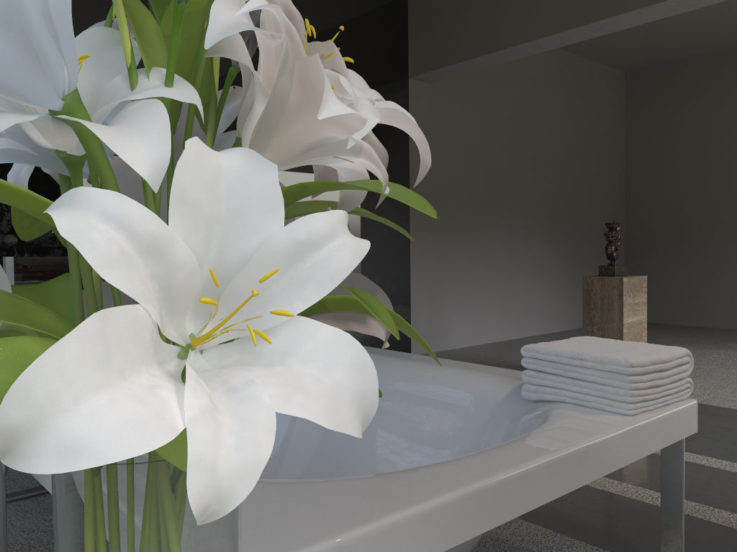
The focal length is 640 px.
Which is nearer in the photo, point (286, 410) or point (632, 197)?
point (286, 410)

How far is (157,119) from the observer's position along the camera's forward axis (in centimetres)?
39

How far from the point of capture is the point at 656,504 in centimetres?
219

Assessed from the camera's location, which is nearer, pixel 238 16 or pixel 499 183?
pixel 238 16

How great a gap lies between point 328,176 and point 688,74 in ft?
25.2

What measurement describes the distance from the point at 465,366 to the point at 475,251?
389 cm

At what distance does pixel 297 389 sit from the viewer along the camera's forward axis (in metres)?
0.36

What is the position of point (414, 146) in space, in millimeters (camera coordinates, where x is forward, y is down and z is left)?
(5334, -1026, -382)

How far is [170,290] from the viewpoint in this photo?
1.17ft

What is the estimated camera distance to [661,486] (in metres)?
1.66

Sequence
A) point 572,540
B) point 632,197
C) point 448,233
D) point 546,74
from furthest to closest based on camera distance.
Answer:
point 632,197, point 546,74, point 448,233, point 572,540

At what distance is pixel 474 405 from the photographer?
6.16ft

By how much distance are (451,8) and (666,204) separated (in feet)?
12.8

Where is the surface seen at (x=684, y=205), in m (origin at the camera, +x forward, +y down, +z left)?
(7.19, -0.72, -3.56)

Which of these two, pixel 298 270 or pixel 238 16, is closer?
pixel 298 270

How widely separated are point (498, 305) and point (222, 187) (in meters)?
5.90

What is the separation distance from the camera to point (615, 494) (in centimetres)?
229

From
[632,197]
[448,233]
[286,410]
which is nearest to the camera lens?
[286,410]

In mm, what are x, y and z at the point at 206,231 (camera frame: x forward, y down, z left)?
(374, -23, 95)

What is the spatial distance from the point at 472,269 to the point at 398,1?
2.40 metres

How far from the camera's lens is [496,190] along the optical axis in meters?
6.07

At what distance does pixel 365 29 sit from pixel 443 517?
4585mm

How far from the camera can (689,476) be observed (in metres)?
2.46
